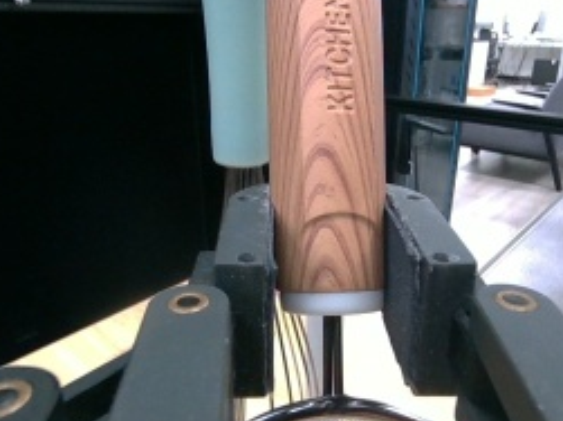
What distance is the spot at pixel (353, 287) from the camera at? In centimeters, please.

~9.2 cm.

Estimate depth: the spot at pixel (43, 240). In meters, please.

~1.162 m.

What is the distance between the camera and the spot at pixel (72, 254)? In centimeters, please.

~122.2 cm.

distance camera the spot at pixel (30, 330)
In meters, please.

~1.189 m.

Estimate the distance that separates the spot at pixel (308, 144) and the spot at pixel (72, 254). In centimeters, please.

~124.9 cm.

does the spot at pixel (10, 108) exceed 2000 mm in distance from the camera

No.

